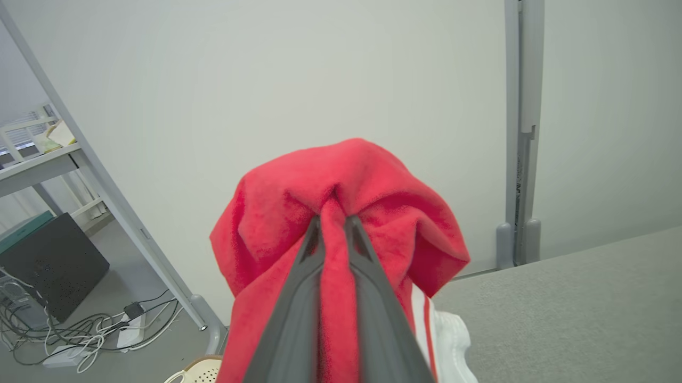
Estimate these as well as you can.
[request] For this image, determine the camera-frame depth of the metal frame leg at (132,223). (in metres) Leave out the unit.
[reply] 0.661
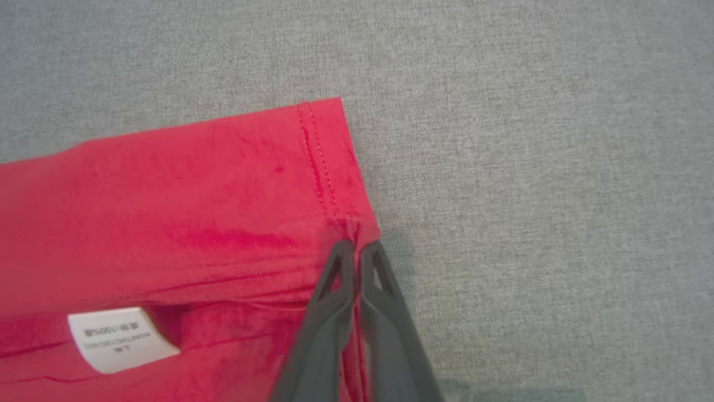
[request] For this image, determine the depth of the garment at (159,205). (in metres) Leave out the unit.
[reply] 0.120
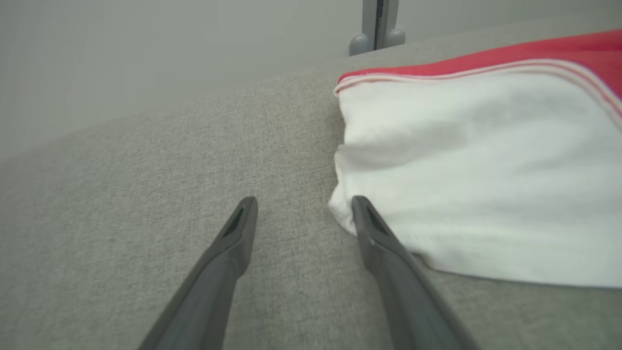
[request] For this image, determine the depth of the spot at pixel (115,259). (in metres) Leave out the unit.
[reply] 0.109
